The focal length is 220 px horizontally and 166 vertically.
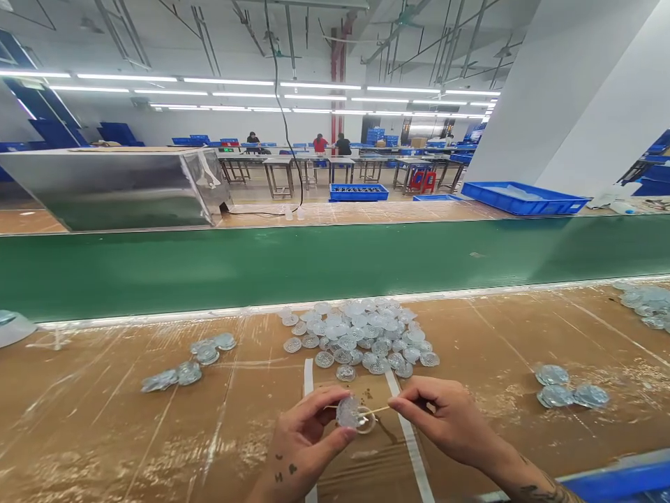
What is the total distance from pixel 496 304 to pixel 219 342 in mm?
701

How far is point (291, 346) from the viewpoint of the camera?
45.5cm

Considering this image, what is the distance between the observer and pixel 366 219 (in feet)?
3.722

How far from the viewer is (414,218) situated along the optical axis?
44.87 inches

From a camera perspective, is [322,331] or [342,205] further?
[342,205]

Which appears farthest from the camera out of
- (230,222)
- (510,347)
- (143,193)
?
(230,222)

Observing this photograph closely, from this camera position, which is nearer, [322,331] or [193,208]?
[322,331]

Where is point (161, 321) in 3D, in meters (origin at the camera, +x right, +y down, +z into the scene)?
(-0.424, 0.229, 0.549)

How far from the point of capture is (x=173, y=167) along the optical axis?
0.857 m

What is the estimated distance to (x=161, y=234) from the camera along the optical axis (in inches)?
40.99

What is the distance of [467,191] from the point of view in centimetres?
164.1

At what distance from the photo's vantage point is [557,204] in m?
1.244

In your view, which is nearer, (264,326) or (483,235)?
(264,326)

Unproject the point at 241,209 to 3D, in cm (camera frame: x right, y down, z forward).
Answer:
(-55.7, -33.4, 132.9)

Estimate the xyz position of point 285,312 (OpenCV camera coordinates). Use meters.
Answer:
(-0.123, 0.203, 0.549)

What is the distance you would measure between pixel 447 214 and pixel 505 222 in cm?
37.1

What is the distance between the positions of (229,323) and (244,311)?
4.8 centimetres

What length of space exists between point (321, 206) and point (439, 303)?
99.8 cm

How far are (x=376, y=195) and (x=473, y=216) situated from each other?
1.197 meters

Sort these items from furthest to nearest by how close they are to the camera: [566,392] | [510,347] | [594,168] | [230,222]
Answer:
[594,168] → [230,222] → [510,347] → [566,392]

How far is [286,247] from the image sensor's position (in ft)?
3.500

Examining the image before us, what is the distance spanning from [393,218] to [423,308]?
726 mm

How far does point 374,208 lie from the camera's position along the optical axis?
1.290 metres
